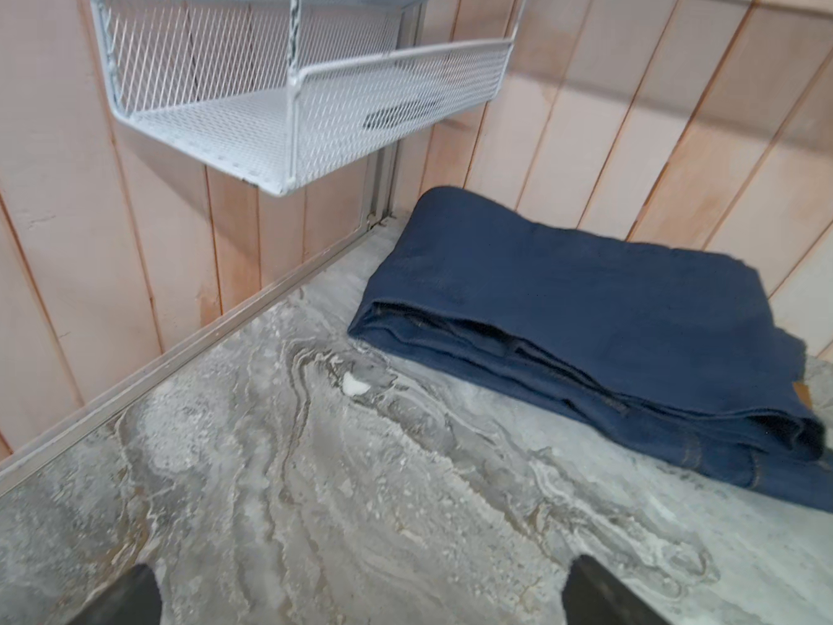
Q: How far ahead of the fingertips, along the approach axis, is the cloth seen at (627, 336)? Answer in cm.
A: 23.3 cm.
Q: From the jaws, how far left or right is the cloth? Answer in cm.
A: Right by 21.5 cm.
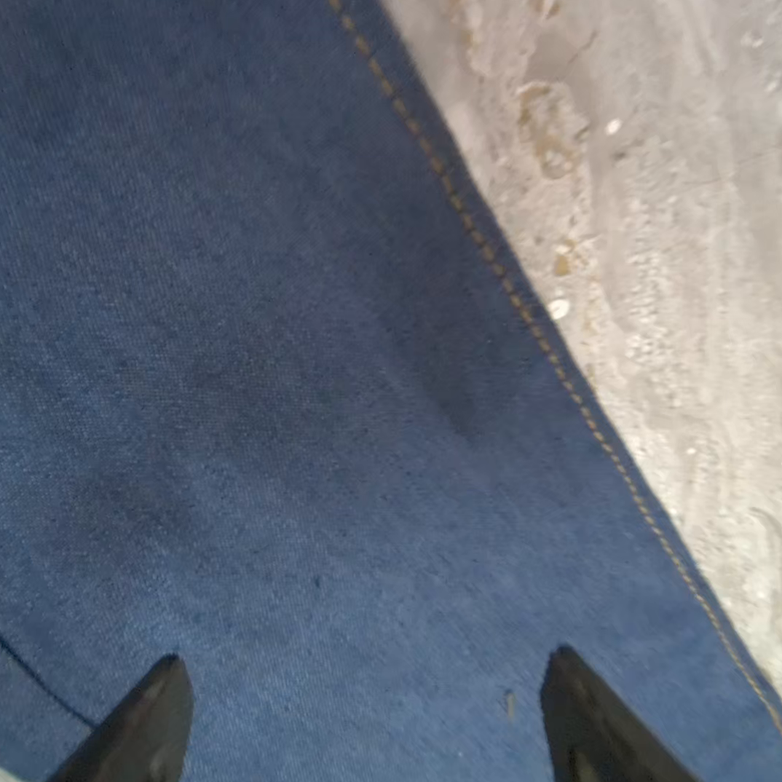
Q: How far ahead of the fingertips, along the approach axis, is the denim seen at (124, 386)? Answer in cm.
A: 3.9 cm.
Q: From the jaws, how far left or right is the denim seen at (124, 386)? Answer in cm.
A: Left by 5.2 cm.
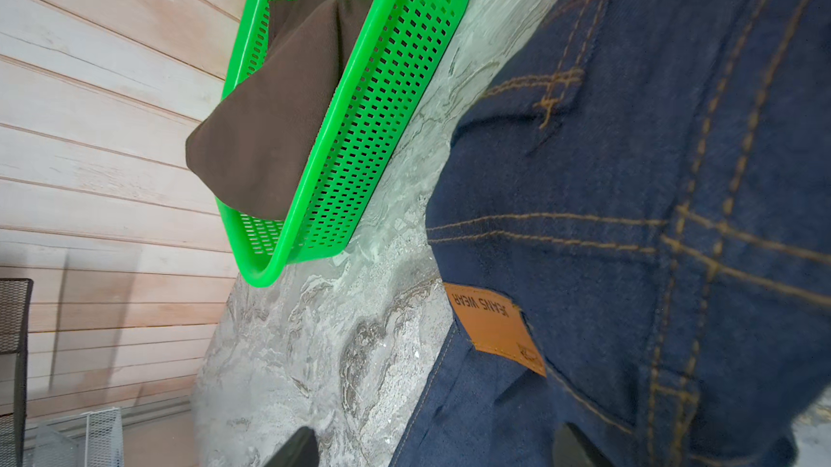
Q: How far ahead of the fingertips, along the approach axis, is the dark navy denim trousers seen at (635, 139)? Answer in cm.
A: 4.4 cm.
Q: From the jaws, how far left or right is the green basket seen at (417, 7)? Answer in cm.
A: Left by 0.8 cm.
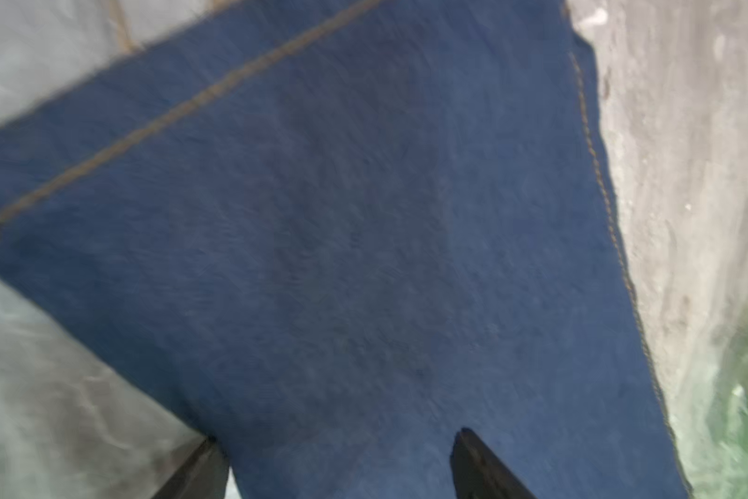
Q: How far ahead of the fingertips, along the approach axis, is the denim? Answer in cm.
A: 2.9 cm.
